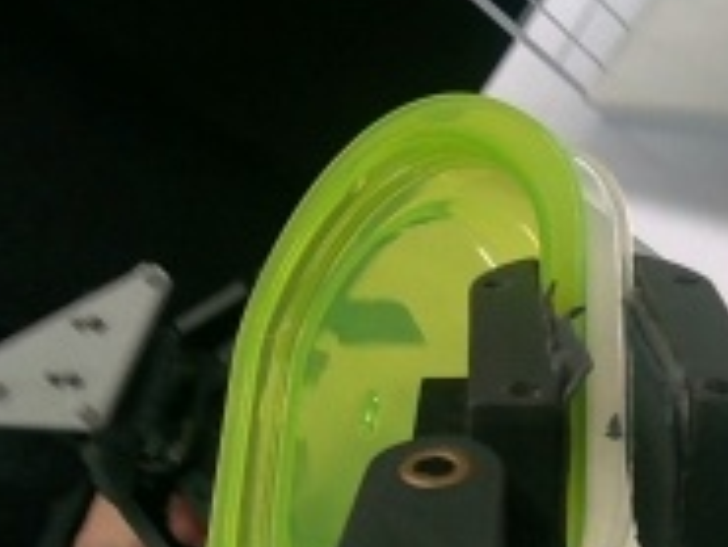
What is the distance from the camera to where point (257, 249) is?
1283 millimetres

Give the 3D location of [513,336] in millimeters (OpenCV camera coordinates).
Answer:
(17, 7, 92)

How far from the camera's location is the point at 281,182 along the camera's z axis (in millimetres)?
1273

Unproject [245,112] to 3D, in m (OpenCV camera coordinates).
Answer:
(-0.157, -0.224, 1.236)

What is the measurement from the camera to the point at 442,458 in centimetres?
7.6

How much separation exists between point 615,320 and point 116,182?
1160 millimetres

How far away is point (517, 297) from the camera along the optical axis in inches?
4.32

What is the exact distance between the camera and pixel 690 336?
0.087m

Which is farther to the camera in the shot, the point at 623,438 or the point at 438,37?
the point at 438,37

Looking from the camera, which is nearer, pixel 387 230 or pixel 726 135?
pixel 387 230

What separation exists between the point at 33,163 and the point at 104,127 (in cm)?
9.6

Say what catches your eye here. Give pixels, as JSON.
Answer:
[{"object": "green-lidded container", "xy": [367, 360]}]

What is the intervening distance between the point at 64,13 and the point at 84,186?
21.7cm

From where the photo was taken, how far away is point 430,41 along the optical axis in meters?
1.287

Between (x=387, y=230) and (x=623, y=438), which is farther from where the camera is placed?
(x=387, y=230)

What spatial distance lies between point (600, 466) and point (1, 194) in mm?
1175

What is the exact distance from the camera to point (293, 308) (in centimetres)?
22.1

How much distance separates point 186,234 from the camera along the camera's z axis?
4.094 feet
